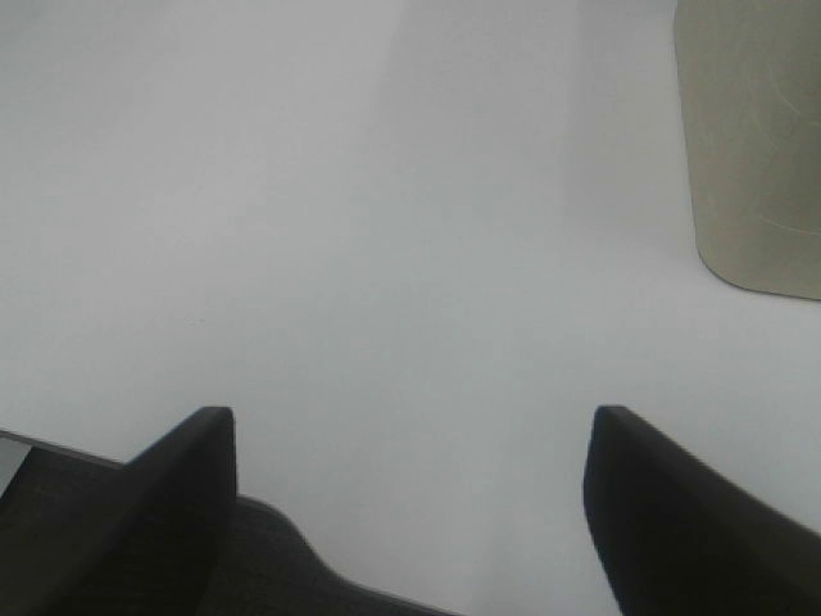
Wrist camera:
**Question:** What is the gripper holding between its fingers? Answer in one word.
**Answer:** nothing

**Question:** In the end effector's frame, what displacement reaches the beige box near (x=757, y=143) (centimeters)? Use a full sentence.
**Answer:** Reaching the beige box near (x=757, y=143) means the fingers travel 19.0 centimetres right, 2.0 centimetres up and 24.4 centimetres forward.

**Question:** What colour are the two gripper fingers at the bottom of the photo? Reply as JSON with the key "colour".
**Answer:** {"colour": "black"}

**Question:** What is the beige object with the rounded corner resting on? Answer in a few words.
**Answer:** a flat white surface

